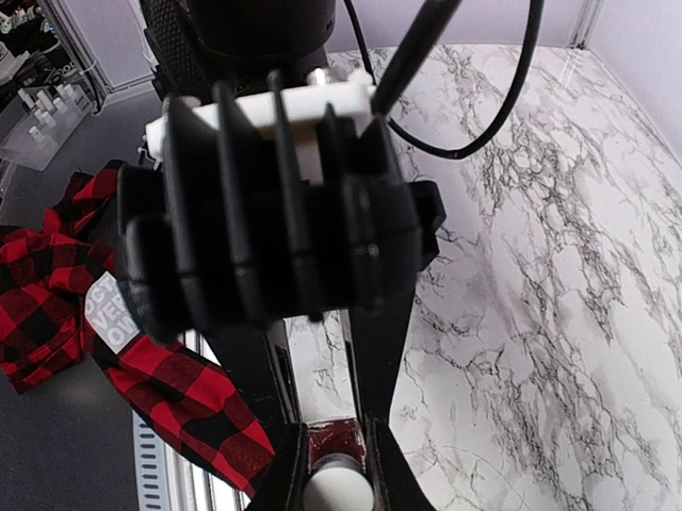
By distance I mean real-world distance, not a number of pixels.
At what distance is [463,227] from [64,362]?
486 millimetres

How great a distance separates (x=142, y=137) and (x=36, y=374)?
1.253 feet

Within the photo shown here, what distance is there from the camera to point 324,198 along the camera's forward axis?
33mm

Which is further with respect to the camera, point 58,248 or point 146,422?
point 58,248

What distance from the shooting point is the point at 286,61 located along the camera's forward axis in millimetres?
116

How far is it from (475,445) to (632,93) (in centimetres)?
69.8

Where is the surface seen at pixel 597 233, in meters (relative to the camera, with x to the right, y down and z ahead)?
(0.329, -0.023, 0.374)

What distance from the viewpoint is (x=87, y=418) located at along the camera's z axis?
0.320 metres

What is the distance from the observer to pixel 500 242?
1.248 feet

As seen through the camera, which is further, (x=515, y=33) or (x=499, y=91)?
(x=515, y=33)

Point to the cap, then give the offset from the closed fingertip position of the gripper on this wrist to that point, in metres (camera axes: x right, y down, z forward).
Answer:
(339,494), offset (0.001, 0.002, -0.024)

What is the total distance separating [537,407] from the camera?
0.970ft

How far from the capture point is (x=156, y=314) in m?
0.032

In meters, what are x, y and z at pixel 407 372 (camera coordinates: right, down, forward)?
(0.070, 0.111, 0.326)

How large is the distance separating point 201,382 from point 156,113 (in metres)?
0.457

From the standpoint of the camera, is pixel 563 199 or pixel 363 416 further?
pixel 563 199

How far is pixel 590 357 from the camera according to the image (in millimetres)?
310

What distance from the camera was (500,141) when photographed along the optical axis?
450 millimetres
